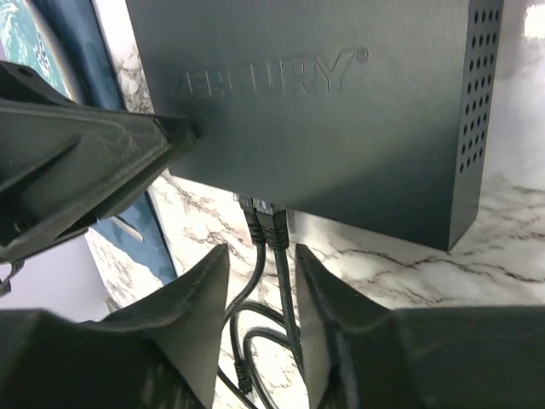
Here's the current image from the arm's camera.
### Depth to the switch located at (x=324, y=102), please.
Estimated at 10.2 cm.

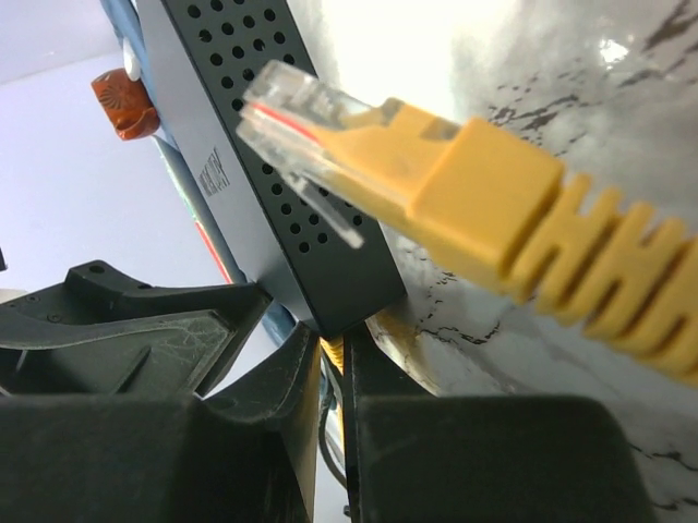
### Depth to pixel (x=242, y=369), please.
Estimated at 73.0 cm.

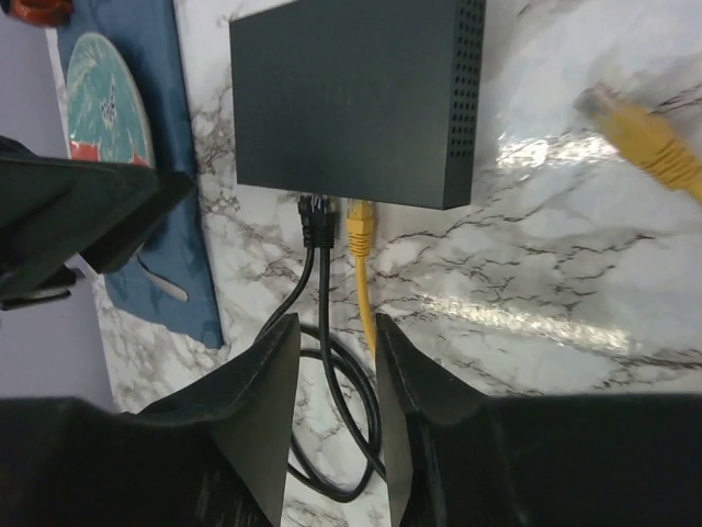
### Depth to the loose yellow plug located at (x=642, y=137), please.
Estimated at 13.9 cm.

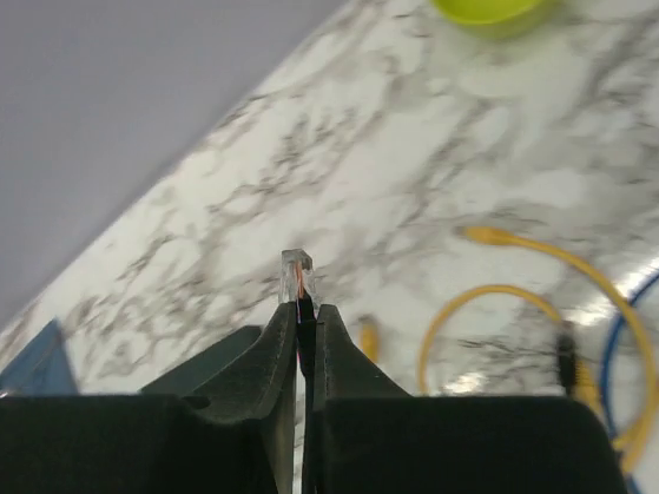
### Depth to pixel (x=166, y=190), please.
Estimated at 55.6 cm.

